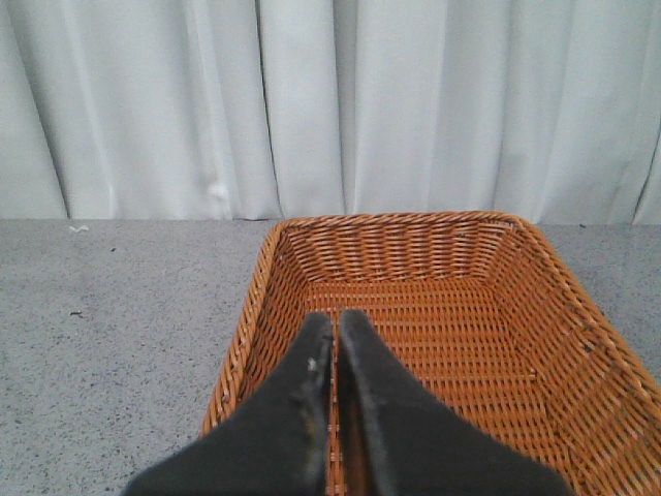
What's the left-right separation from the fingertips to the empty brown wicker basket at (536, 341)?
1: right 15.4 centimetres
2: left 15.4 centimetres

1

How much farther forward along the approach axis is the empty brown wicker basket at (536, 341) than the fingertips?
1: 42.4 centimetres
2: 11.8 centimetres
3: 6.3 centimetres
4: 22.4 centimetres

4

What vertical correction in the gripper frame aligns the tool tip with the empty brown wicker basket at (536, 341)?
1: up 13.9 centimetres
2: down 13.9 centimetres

2

